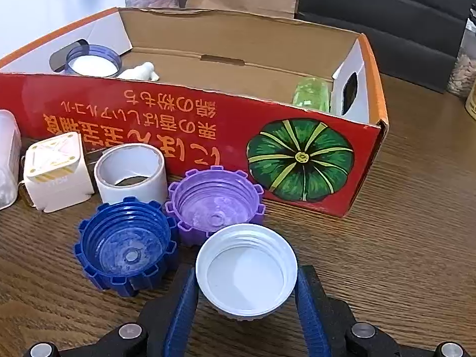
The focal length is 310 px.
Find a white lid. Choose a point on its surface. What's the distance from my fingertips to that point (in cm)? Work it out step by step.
Where the fingertips would meet: at (249, 276), depth ~ 12.9 cm
White lid: at (247, 271), depth ~ 11.9 cm
Forward = object depth - fingertip depth = 11.9 - 12.9 = -1.0 cm
Right of the fingertips ~ -0.1 cm
Down from the fingertips ~ -0.5 cm
Distance = sqrt(forward**2 + right**2 + down**2) = sqrt((-1.0)**2 + (-0.1)**2 + (-0.5)**2) = 1.1 cm
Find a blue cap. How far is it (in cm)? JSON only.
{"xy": [126, 248], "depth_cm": 15.4}
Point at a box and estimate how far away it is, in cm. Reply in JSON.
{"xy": [171, 112], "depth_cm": 16.6}
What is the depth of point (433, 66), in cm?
37.1
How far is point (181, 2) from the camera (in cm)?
49.9
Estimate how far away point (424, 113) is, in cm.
32.4
